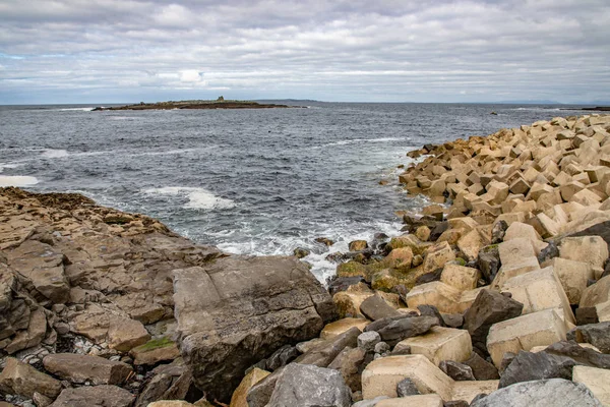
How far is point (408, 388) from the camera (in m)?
4.52
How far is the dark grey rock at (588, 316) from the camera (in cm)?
578.5
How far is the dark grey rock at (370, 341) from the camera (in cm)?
583.6
